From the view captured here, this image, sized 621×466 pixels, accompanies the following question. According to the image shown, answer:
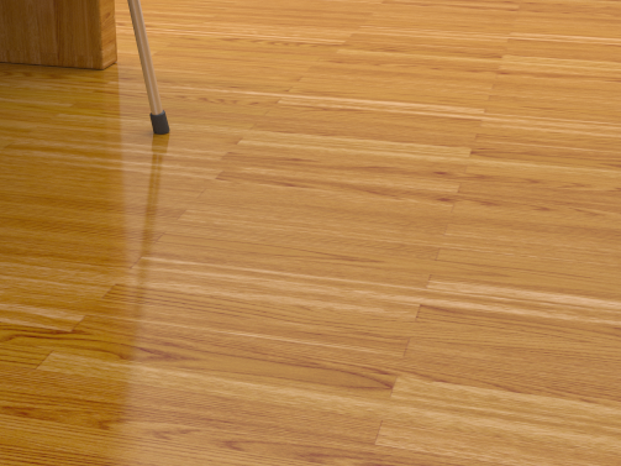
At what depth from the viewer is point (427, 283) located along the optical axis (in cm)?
82

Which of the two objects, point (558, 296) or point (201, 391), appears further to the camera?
point (558, 296)

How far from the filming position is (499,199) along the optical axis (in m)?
0.99

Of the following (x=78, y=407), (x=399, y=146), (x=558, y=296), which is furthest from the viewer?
(x=399, y=146)

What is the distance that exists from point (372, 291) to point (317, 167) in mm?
277

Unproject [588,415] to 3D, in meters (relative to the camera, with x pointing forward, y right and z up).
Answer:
(0.65, 0.16, -0.11)

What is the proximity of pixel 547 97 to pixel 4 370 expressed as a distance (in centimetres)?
82

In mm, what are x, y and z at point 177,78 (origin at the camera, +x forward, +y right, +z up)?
(1368, -167, 193)

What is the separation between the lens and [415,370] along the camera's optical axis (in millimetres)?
700

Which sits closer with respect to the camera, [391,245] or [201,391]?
[201,391]

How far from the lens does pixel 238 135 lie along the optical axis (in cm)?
115

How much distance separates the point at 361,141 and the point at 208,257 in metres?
0.33

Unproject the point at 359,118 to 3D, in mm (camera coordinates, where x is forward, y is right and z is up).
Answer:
(1219, 55, 127)

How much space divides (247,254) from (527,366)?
0.26 metres

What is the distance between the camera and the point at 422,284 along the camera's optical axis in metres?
0.82

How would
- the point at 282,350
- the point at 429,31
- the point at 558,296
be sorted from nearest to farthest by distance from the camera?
the point at 282,350 → the point at 558,296 → the point at 429,31

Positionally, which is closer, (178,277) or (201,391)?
(201,391)

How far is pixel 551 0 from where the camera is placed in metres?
1.88

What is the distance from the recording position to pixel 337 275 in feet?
2.73

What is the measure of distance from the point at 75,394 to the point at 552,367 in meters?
0.30

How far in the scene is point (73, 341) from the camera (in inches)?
28.6

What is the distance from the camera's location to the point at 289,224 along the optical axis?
926 mm

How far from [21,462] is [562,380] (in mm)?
333
